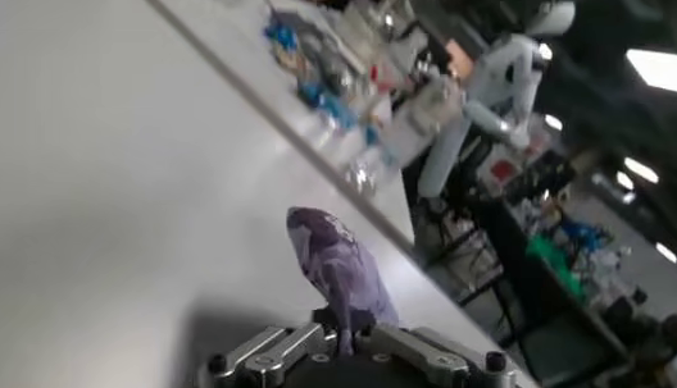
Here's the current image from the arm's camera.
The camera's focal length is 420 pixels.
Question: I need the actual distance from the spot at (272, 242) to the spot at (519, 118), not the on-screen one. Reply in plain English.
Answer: Straight line: 1906 mm.

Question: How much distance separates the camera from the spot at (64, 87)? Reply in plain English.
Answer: Roughly 307 mm from the viewpoint.

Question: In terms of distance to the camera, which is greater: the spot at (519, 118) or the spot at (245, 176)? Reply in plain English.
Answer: The more distant is the spot at (519, 118).

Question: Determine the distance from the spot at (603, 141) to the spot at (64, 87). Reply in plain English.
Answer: It's about 6455 mm.

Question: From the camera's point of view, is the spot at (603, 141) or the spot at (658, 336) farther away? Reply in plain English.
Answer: The spot at (603, 141) is the more distant one.

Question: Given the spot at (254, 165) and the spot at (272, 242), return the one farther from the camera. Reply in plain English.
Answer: The spot at (254, 165) is further.

